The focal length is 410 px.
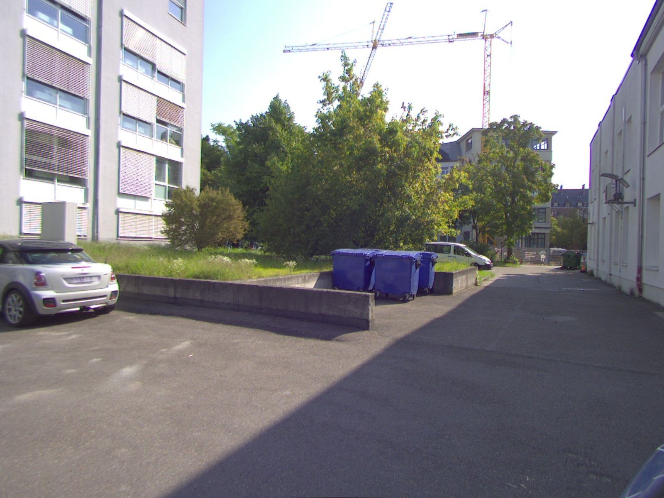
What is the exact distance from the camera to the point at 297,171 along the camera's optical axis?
17258 millimetres

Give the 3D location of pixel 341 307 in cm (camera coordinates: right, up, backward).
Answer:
(16, -95, -695)

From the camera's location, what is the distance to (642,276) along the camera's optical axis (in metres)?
14.2

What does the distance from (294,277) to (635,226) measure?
1345cm

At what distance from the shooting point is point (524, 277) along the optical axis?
72.9 feet

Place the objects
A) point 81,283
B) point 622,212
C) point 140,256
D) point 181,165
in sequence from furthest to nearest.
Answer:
1. point 181,165
2. point 622,212
3. point 140,256
4. point 81,283

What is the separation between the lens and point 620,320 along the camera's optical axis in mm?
9096

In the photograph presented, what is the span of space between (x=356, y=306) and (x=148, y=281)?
4946 millimetres

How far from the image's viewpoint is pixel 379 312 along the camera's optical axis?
9.03 metres

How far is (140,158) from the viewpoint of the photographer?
2118 cm

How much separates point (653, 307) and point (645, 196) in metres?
4.99

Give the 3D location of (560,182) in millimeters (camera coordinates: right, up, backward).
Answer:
(22682, 6290, -40322)

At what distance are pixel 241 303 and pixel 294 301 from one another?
3.83 ft

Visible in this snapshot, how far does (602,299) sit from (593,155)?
19.8m

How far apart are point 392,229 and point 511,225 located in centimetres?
2710

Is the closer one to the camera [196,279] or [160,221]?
[196,279]

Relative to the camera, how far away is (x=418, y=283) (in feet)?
37.8

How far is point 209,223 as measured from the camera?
19.6 metres

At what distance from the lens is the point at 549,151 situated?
223ft

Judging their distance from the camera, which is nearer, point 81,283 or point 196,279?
point 81,283

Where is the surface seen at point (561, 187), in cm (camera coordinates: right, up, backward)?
(2266, 585, -4021)

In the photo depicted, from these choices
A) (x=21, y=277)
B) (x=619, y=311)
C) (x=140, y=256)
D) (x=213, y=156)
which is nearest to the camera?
(x=21, y=277)

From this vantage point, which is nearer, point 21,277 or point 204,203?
point 21,277
